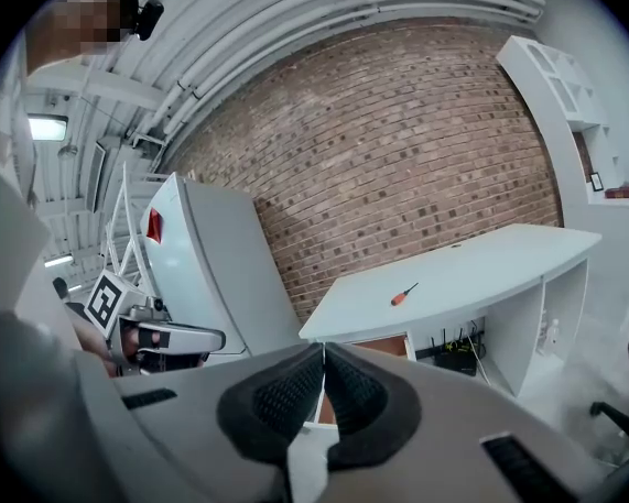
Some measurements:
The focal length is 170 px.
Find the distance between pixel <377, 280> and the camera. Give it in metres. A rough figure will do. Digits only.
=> 0.76
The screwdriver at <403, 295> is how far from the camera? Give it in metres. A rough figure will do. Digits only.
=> 0.48
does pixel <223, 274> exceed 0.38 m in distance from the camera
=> yes
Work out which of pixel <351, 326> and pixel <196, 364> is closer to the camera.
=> pixel <196, 364>
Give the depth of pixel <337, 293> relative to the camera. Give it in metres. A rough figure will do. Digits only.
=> 0.79
